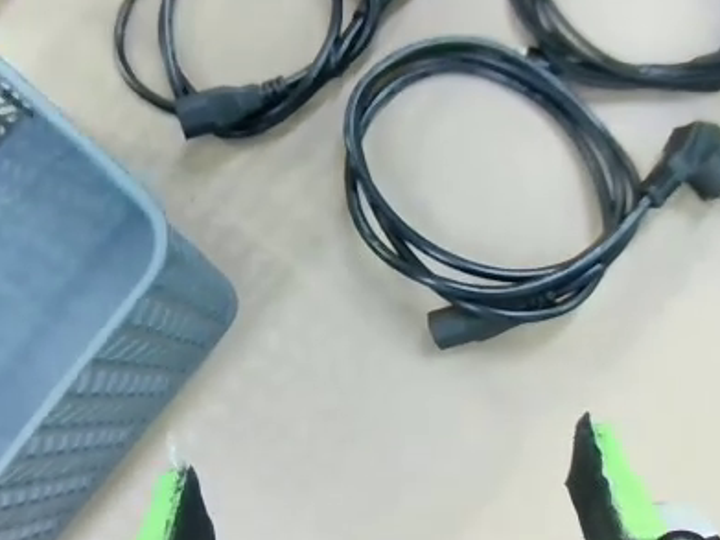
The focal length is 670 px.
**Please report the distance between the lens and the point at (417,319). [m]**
0.339 metres

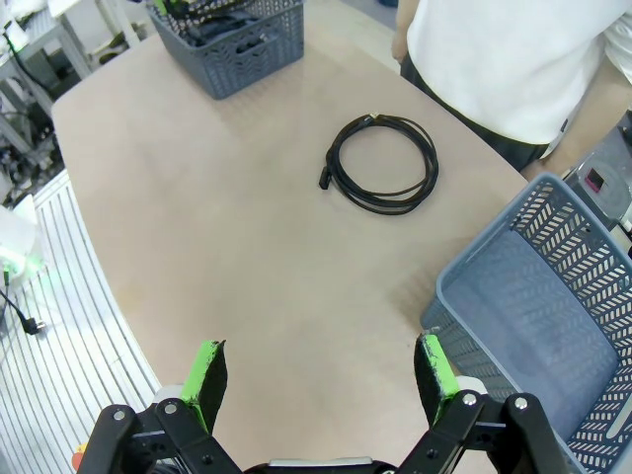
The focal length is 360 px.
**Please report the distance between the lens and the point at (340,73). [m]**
0.601 metres

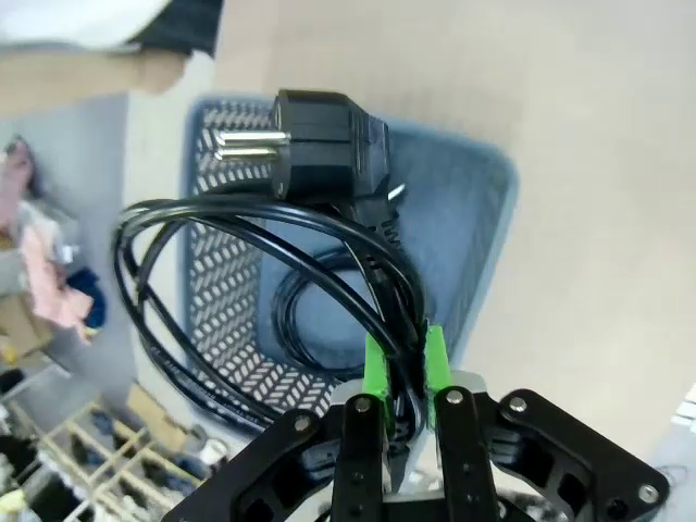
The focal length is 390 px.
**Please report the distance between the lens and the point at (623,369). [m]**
0.326 metres

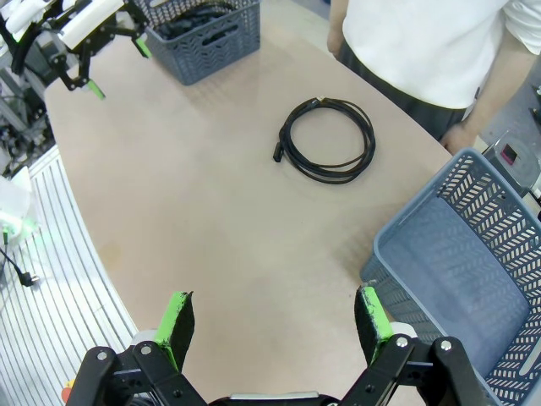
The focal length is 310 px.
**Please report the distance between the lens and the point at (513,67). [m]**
0.380 metres

